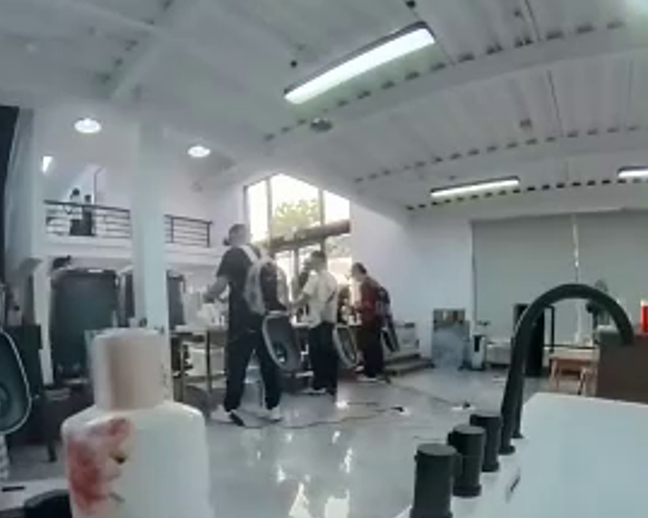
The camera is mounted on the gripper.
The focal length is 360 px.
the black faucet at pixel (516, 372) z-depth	2.0 feet
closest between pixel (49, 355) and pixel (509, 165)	pixel (49, 355)
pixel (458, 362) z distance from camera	19.5 feet
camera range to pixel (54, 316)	7.7 feet
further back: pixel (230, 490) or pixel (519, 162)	pixel (519, 162)
